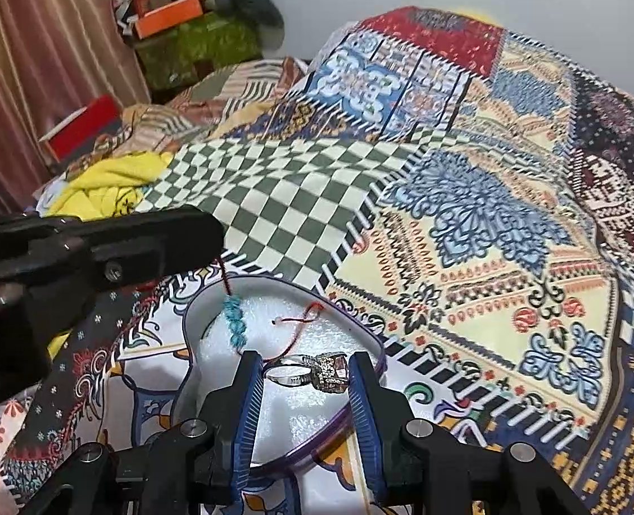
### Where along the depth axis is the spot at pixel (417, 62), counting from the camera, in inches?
Looks like 18.3 in.

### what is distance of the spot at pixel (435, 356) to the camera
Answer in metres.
I'd say 0.161 m.

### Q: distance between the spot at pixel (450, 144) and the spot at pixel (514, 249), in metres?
Somewhere around 0.217 m.

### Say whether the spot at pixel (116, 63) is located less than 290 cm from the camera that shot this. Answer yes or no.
yes

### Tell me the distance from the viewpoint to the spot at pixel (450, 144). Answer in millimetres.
Roughly 354 mm.

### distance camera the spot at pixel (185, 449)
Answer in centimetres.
Depth: 6.5 cm.

